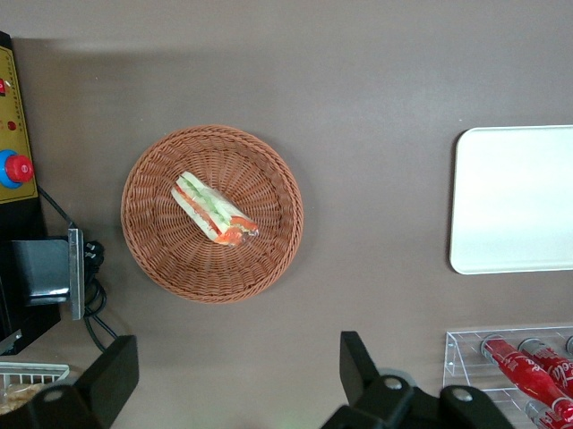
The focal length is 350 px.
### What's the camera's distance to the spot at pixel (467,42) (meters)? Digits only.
0.571

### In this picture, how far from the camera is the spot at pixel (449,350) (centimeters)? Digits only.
67.9

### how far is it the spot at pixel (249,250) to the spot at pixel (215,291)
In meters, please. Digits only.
0.091

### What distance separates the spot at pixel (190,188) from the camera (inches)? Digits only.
21.5

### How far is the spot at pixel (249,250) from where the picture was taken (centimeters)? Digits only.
61.4

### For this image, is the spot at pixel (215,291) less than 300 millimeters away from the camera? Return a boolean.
false

